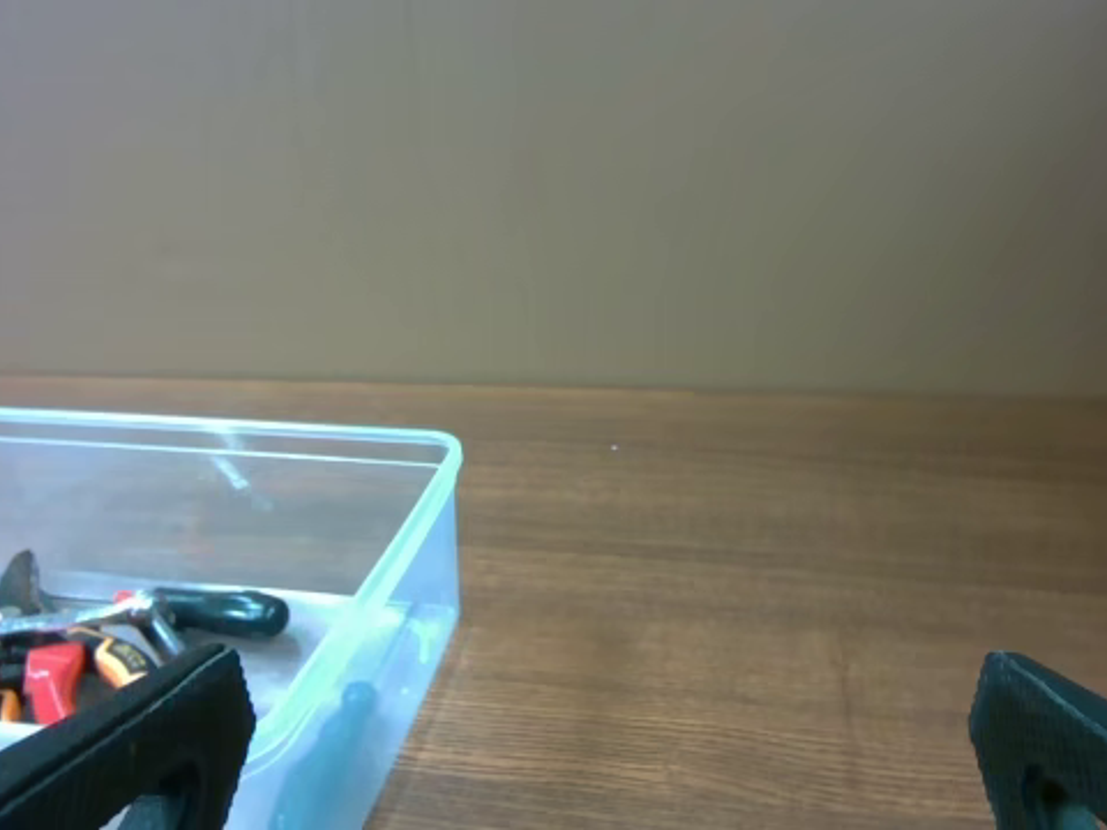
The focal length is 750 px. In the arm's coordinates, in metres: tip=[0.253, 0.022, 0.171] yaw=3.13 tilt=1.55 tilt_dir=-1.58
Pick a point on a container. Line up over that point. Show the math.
Container: pixel (300, 510)
Spot straight below the gripper: below the image
Gap right in the image ≈ -0.156 m
Gap up in the image ≈ 0.235 m
Image right, in the arm's axes = (cos(yaw), sin(yaw)) = (cos(3.13), sin(3.13)) = (-1.000, 0.012)
Image up, in the arm's axes = (-sin(yaw), cos(yaw)) = (-0.012, -1.000)
Move = gap right × image right + gap up × image up = -0.156 × (-1.000, 0.012) + 0.235 × (-0.012, -1.000) = (0.153, -0.237) m
New position = tip + move = (0.253, 0.022) + (0.153, -0.237) = (0.406, -0.215) m
Length of the move = √(0.153² + (-0.237)²) = 0.282 m
Lined up before the move (within 0.02 m)? 0.282 ≥ 0.02, so no
